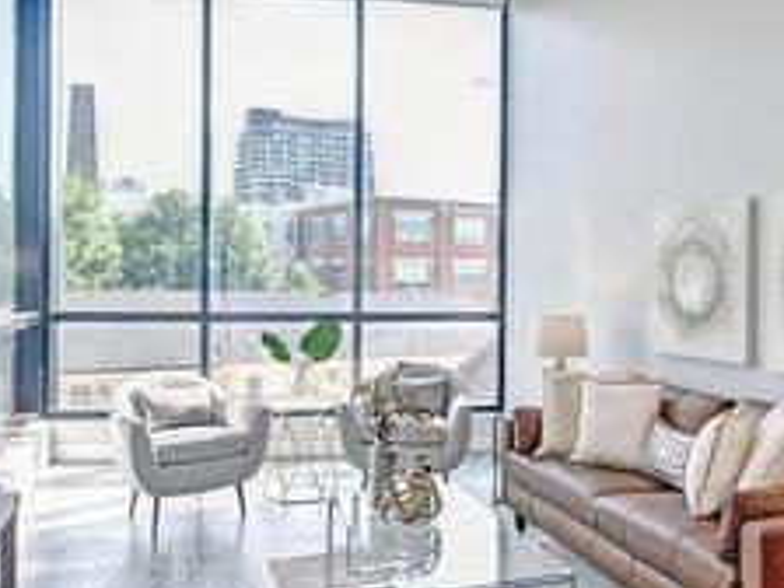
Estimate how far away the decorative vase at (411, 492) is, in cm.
369.6
